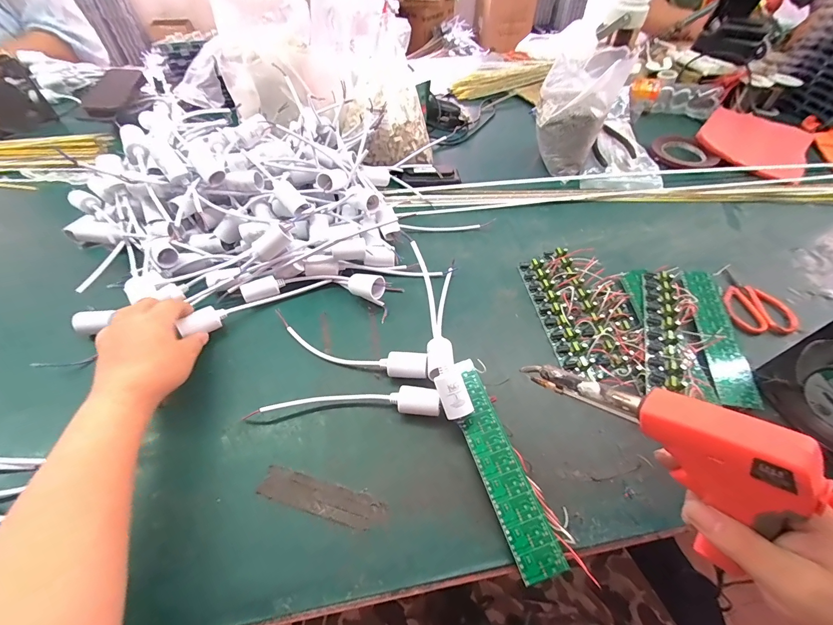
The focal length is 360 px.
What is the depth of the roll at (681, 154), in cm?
70.9
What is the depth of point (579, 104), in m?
0.582
